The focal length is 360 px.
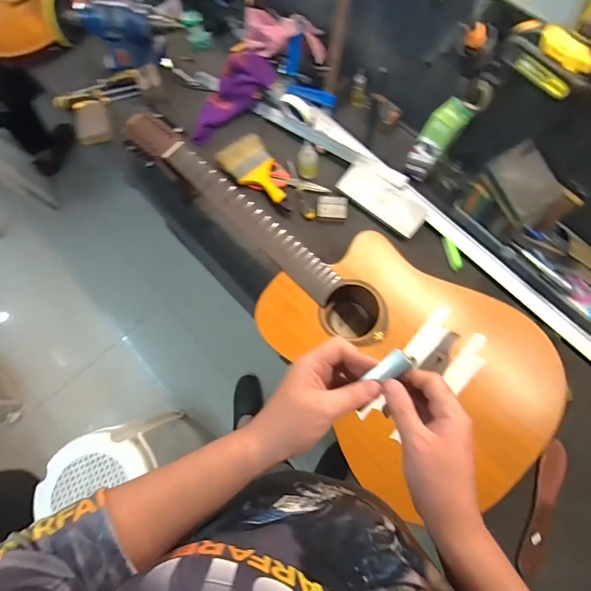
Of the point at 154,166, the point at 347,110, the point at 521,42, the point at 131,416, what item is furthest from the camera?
the point at 131,416

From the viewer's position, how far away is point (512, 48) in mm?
459

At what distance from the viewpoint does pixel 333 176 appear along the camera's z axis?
2.698 ft

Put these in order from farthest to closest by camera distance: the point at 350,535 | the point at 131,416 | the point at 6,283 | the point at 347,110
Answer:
the point at 6,283
the point at 131,416
the point at 347,110
the point at 350,535

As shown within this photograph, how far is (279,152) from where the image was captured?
2.892 ft

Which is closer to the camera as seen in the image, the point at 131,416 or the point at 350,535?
the point at 350,535

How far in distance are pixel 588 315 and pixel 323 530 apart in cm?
66.3

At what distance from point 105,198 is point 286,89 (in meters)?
1.08

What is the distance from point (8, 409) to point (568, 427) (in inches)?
73.84

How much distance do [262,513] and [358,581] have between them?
0.331 feet

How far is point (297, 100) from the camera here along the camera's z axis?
2.808 ft

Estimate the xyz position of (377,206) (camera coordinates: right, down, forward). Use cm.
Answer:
(17.9, -19.4, 78.9)

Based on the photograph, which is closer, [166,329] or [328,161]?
[328,161]

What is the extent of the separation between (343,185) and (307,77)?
11.82 inches

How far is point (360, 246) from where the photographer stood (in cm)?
67.6

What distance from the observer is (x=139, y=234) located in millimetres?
1583

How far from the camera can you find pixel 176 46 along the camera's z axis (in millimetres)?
988

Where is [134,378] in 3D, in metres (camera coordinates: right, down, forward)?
(-0.722, 0.373, 1.619)

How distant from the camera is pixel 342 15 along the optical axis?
2.426 feet

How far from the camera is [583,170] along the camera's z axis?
0.62 m

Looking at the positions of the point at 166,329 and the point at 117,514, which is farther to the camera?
the point at 166,329

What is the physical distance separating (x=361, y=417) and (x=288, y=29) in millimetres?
798

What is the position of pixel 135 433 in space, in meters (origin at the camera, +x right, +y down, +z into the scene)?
(-0.472, 0.407, 1.066)
